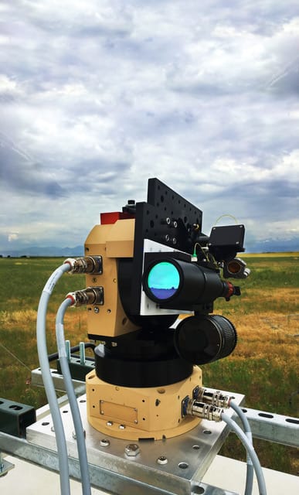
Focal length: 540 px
distance camera the telescope lens near (163,280)

Roughly 93.4 cm from the viewpoint.

The beige instrument housing near (113,324): how wide?

I'd put it at 21.4 cm.

What's your best estimate of how long the metal connector fitting near (86,264) is?

Estimated 7.0 cm.

Tell me if the metal connector fitting near (86,264) would slide into a 7 cm opening without touching the sides.

yes

Jaw opening for the camera lens near (205,338)?

Just about 9.0 cm.

Check whether the width of the cable connector near (201,410) is under 5 cm.

yes

Not the length, the width: how wide is the telescope lens near (163,280)?

I'd say 6.5 cm.

